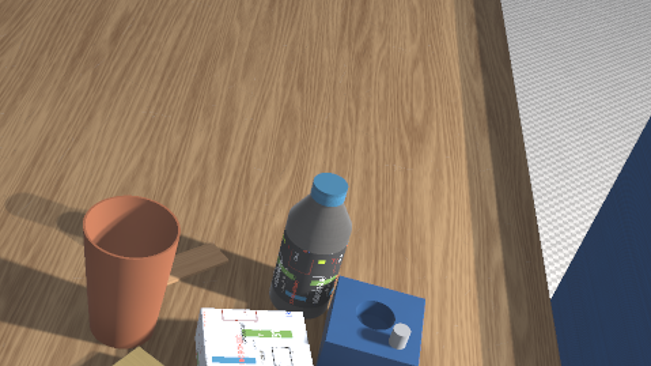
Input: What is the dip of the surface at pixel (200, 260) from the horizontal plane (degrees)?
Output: 0 degrees
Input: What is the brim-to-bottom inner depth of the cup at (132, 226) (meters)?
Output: 0.11 m
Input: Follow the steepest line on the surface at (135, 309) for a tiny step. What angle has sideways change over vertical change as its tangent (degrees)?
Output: 5 degrees
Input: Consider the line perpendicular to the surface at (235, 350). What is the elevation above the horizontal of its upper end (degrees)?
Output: 90 degrees
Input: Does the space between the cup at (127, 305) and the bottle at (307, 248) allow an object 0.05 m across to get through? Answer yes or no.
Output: Yes
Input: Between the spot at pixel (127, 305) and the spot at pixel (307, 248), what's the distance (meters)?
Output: 0.16 m
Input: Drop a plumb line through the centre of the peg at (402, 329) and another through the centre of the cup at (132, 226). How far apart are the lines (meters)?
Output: 0.23 m
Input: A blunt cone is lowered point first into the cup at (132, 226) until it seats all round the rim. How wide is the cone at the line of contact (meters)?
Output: 0.07 m
